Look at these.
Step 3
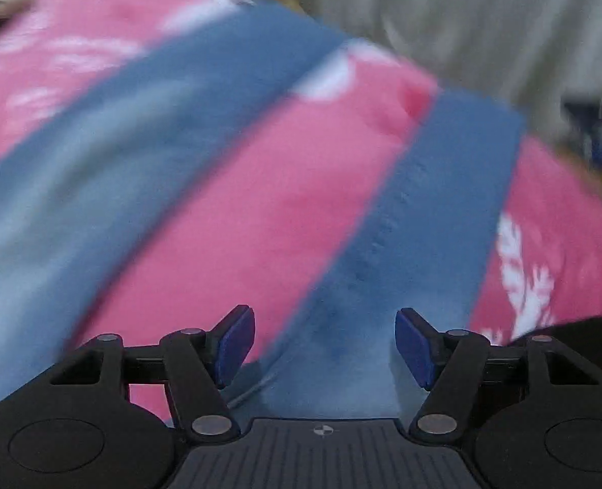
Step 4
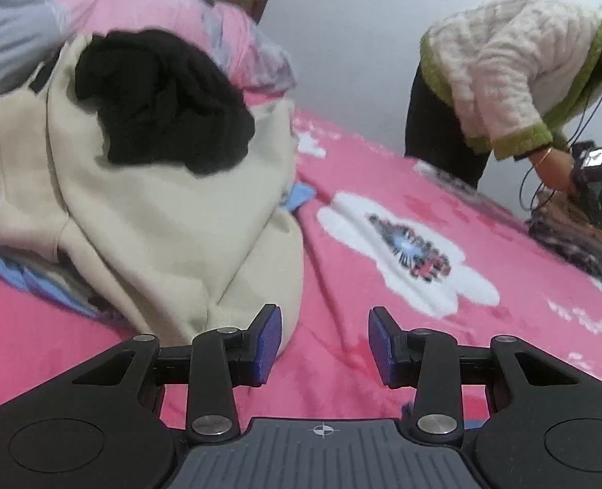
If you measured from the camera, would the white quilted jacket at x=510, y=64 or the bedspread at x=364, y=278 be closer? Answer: bedspread
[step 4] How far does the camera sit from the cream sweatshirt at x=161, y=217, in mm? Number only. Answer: 245
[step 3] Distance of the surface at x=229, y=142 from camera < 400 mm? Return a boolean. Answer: true
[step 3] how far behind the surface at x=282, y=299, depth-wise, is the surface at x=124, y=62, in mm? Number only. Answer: 84
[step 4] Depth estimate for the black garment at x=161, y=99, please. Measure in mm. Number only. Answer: 298
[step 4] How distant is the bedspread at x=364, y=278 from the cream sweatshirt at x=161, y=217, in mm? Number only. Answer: 192
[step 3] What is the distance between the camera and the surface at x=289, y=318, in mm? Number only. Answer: 198
